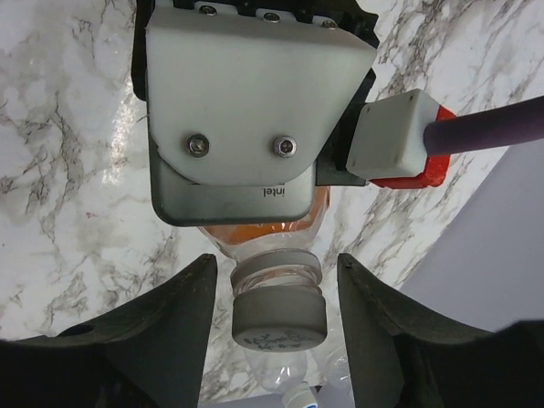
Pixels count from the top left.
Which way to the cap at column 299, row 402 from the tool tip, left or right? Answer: right
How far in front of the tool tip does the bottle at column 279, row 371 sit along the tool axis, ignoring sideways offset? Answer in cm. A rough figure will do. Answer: 4 centimetres
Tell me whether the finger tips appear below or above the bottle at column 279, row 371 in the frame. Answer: above
